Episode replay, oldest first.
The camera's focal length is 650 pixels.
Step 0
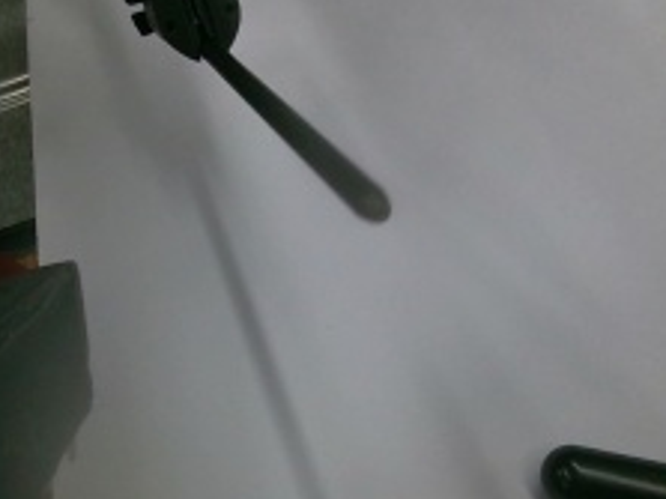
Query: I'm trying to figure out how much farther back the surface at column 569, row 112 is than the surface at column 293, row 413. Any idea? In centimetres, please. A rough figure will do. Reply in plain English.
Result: It's 5 centimeters deeper.
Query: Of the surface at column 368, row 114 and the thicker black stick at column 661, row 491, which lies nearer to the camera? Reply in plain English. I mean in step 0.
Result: The thicker black stick at column 661, row 491 is the nearer one.
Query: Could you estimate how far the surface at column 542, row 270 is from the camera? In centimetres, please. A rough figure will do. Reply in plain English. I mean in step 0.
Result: About 21 centimeters from the camera.
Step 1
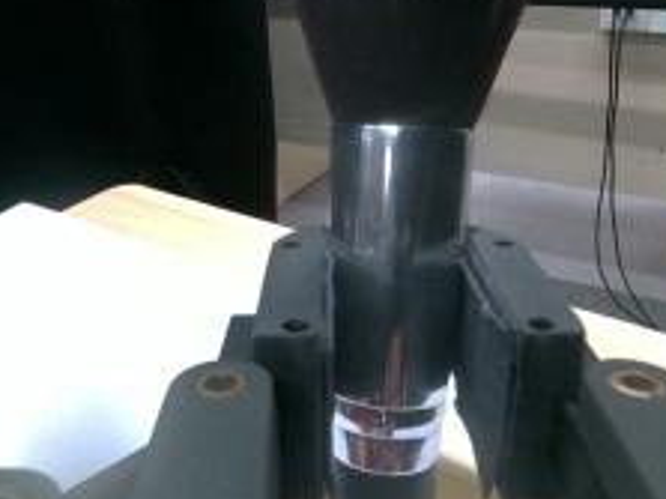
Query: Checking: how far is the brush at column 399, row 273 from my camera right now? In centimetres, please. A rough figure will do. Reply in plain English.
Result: I'd say 9 centimeters.
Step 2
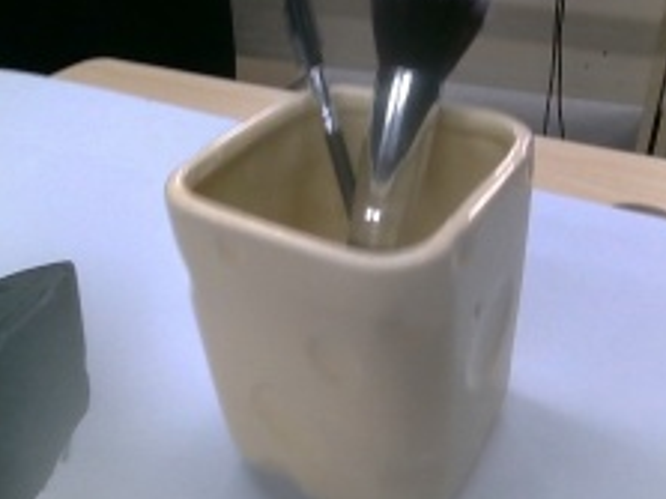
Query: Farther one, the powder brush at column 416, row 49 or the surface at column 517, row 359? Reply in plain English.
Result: That would be the surface at column 517, row 359.
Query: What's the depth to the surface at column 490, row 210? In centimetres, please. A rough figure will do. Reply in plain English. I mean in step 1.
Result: 155 centimeters, roughly.
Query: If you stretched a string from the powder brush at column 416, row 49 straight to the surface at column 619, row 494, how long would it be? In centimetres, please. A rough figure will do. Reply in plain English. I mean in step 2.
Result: Around 15 centimeters.
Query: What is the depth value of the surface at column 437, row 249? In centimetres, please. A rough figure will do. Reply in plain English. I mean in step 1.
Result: Around 9 centimeters.
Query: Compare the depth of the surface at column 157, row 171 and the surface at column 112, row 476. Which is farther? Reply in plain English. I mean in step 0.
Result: The surface at column 157, row 171 is farther.
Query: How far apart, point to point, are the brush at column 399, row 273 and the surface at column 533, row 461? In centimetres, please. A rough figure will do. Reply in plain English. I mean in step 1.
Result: ~3 centimeters
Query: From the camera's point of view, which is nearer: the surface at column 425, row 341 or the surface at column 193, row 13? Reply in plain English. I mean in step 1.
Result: The nearer one is the surface at column 425, row 341.
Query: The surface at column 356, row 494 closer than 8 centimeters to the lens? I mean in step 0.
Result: nope
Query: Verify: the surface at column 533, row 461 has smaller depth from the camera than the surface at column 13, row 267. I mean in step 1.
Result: yep
